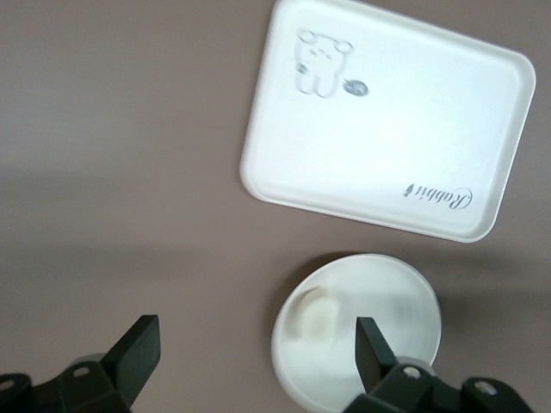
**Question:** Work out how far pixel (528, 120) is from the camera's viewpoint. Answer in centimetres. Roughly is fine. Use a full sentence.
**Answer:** From the lens, pixel (528, 120) is about 40 cm away.

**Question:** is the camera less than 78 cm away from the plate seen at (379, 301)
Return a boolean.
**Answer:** True

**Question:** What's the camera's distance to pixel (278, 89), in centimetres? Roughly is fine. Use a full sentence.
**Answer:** Pixel (278, 89) lies at roughly 35 cm from the camera.

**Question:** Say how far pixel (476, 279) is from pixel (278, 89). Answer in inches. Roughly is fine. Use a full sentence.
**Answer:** The segment joining pixel (476, 279) and pixel (278, 89) has a length of 13 in.

